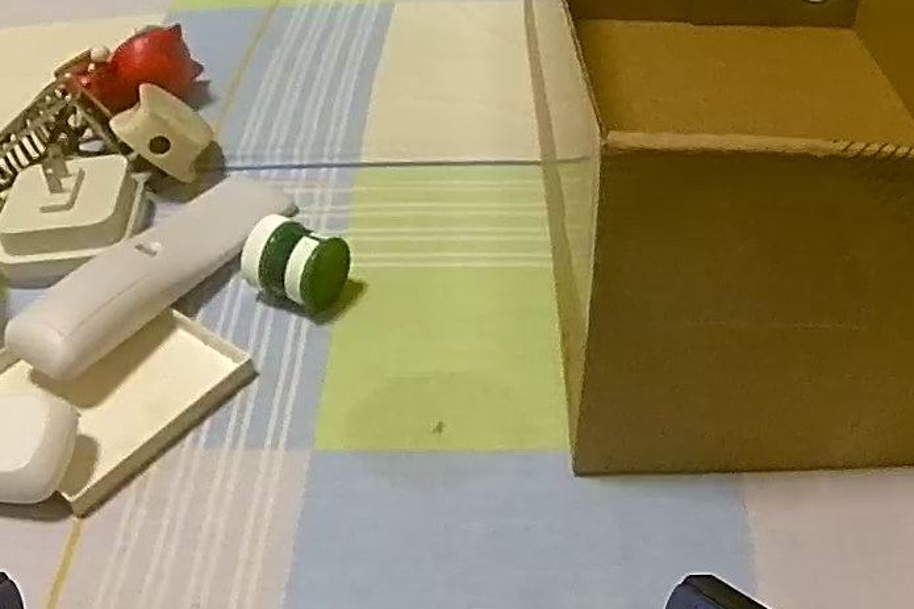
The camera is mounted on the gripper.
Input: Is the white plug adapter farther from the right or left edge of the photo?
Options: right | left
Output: right
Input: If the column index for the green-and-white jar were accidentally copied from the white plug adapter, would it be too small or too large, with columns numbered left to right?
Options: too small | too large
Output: too small
